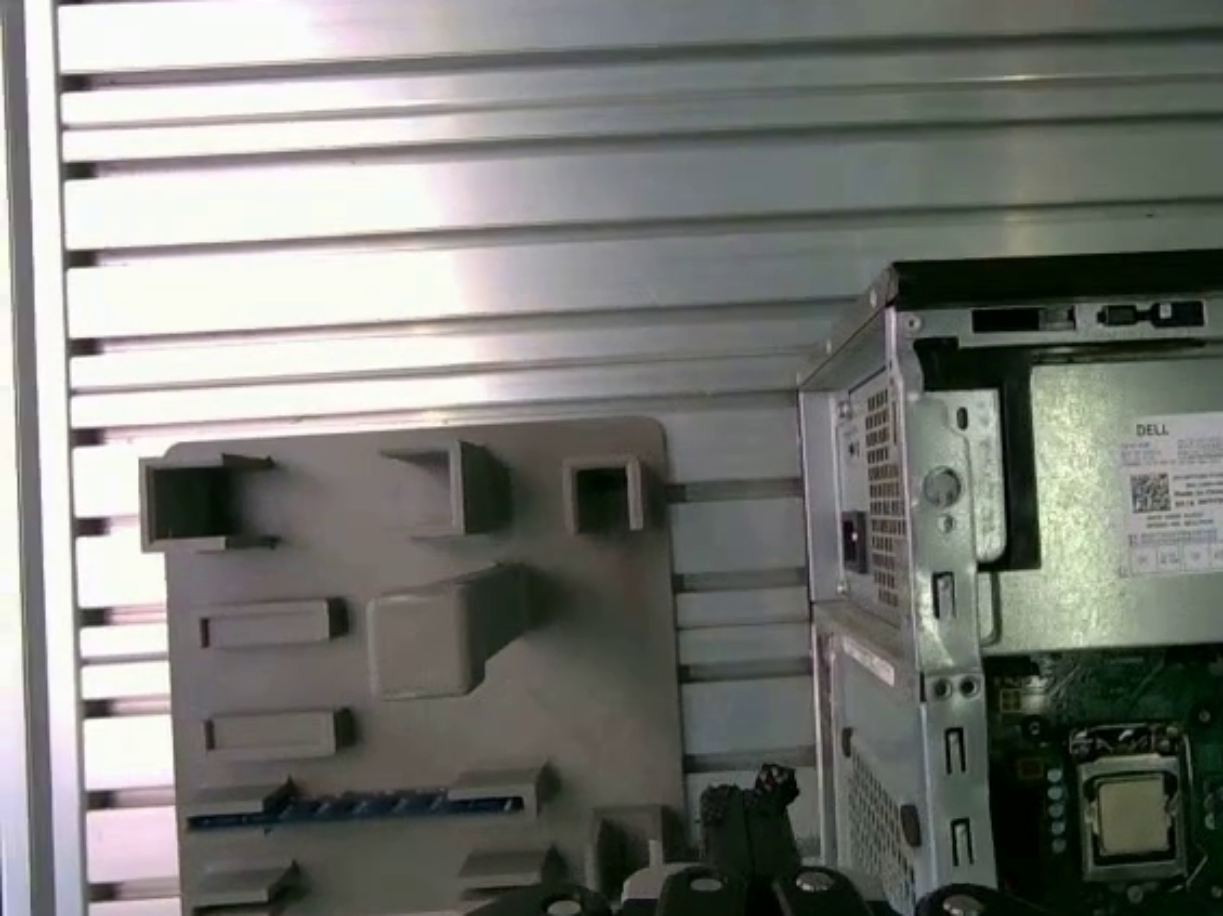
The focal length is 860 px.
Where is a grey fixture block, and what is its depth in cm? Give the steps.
Pixel: (436, 637)
Opposite edges: (437, 583), (465, 694)
Size in pixels = √((465 - 437)² + (694 - 583)²) = 114 px
Actual size ≈ 3.1 cm
Depth = focal length · actual size / size in pixels = 860 · 3.1 / 114 = 23.4 cm
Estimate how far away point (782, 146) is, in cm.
38.6
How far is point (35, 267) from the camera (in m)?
0.378
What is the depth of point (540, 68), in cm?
38.5
